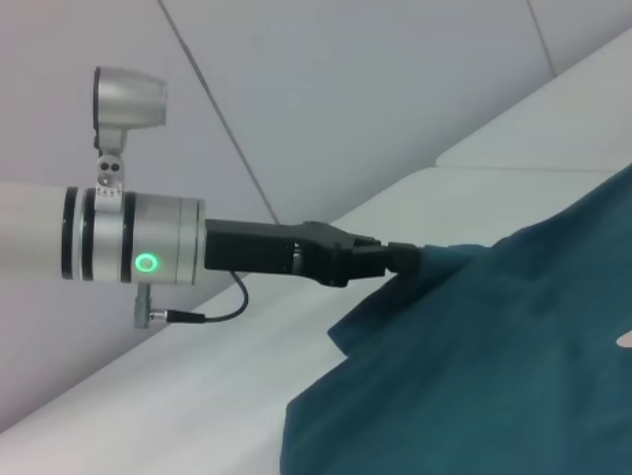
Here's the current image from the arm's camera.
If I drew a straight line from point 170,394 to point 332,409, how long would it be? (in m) 0.229
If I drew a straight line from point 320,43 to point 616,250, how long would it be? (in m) 0.496
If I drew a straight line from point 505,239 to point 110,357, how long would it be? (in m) 0.480
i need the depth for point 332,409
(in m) 0.534
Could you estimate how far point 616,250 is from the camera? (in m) 0.540
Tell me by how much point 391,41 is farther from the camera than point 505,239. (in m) 0.341
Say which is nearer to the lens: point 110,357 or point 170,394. point 170,394
